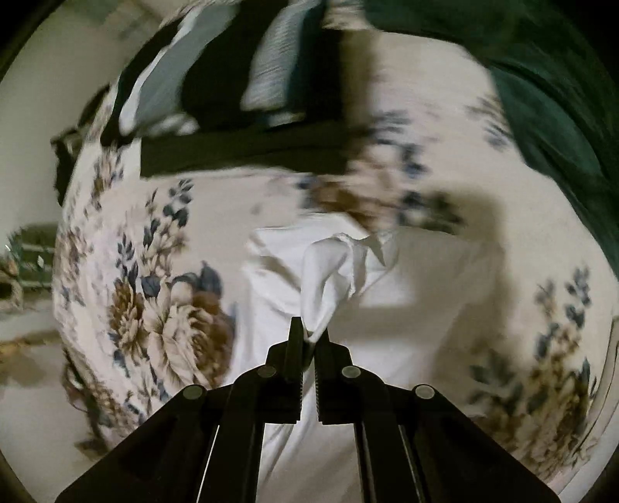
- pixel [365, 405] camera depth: 0.06 metres
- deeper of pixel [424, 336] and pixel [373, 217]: Pixel [373, 217]
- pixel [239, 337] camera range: 0.29 metres
